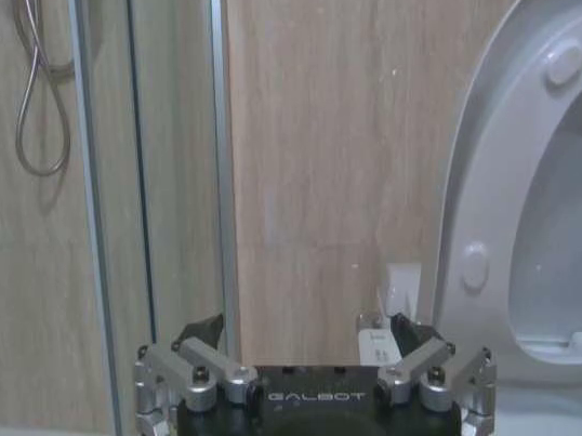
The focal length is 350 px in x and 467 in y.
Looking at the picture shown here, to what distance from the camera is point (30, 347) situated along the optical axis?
1036mm

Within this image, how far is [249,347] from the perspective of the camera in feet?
3.009

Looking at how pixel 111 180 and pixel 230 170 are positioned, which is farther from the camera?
pixel 230 170

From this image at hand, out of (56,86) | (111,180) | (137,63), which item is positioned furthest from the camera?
(56,86)

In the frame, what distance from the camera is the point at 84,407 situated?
103.3 cm

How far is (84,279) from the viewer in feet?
3.210

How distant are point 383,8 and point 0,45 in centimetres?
99.8

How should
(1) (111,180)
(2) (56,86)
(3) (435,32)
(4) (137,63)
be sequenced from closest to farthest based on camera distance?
(1) (111,180)
(4) (137,63)
(3) (435,32)
(2) (56,86)

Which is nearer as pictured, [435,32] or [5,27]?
[435,32]

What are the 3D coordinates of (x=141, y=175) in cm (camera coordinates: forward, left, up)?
(48.1, 20.6, 4.3)

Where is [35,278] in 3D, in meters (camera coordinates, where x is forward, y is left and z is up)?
(1.006, 0.734, -0.130)

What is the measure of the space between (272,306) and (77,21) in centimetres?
62.8

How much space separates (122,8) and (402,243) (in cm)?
69.4

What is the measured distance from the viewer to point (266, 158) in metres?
0.888

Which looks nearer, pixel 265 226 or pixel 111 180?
pixel 111 180

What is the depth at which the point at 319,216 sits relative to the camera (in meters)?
0.881

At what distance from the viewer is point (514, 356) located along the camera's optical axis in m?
0.498

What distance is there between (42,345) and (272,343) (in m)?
0.689

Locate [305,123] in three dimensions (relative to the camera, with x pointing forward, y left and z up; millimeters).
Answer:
(871, -34, 175)

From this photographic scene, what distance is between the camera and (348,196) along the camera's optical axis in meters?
0.869

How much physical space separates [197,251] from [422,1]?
26.75 inches

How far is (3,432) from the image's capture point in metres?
1.076

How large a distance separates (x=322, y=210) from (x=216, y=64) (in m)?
0.368
